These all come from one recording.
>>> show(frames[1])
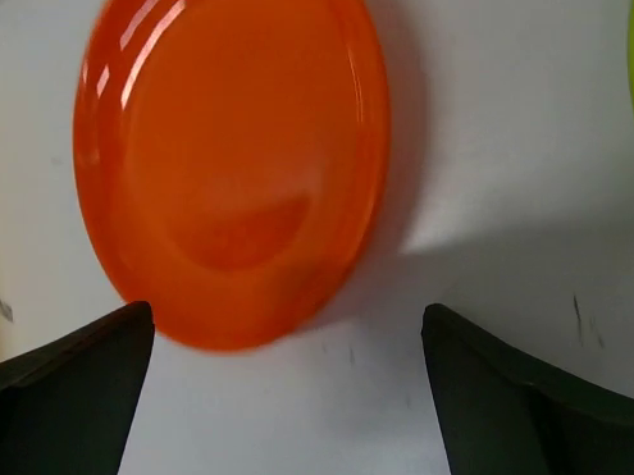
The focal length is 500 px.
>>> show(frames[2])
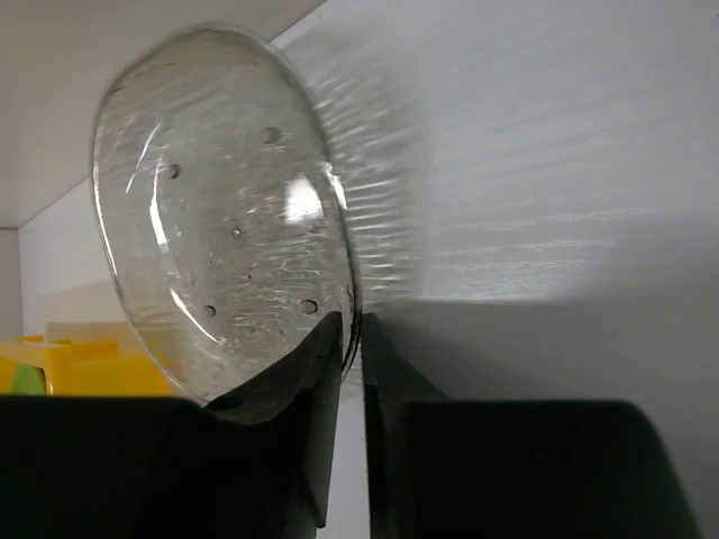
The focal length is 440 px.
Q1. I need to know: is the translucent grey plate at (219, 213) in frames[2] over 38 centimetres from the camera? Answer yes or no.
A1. no

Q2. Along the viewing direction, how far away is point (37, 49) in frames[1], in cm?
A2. 26.0

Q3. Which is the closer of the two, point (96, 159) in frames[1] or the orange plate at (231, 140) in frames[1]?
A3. orange plate at (231, 140) in frames[1]

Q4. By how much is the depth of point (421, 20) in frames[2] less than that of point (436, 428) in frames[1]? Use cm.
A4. 2.5

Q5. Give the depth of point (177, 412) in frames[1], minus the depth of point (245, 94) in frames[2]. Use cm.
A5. 6.7

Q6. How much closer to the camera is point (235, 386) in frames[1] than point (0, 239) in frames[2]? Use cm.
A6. 41.3

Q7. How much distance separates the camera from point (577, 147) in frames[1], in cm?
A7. 12.6

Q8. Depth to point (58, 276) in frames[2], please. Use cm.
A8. 44.3

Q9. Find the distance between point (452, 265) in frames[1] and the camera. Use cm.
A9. 14.5

